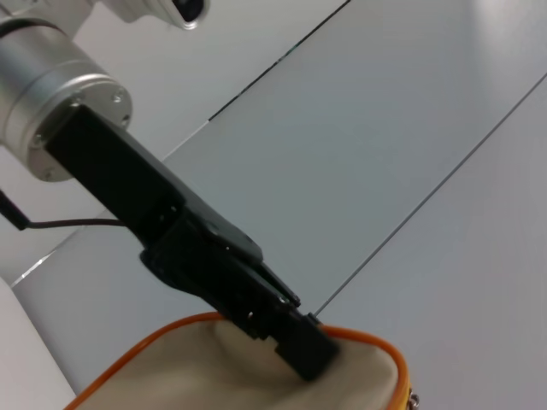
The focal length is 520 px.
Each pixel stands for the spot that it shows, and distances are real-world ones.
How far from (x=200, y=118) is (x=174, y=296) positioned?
0.324m

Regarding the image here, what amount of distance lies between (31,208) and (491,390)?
2.063 feet

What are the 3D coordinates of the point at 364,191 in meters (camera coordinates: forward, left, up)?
(0.656, -0.108, 0.018)

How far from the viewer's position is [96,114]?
18.5 cm

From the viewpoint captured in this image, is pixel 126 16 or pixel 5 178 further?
pixel 5 178

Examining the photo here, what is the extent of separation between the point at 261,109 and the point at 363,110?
173 mm

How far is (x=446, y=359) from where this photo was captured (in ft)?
1.636

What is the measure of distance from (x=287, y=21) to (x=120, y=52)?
0.294 m

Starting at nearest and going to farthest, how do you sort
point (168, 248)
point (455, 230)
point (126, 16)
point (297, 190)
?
point (168, 248)
point (126, 16)
point (455, 230)
point (297, 190)

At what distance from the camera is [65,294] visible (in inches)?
28.43

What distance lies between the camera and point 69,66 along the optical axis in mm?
186

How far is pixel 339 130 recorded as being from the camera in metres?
0.741

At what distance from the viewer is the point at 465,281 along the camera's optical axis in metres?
0.540

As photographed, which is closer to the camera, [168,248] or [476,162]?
[168,248]

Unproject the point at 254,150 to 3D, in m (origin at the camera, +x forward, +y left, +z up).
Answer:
(0.775, 0.038, 0.083)

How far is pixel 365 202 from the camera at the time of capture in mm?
646

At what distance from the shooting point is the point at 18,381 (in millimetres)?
560

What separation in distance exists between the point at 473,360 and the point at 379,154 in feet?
0.967

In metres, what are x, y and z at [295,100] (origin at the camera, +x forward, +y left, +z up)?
(0.816, -0.025, 0.167)

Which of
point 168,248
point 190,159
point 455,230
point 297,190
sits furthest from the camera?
point 190,159

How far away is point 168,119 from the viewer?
0.816 m

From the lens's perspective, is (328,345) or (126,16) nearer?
(328,345)

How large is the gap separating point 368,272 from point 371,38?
440mm
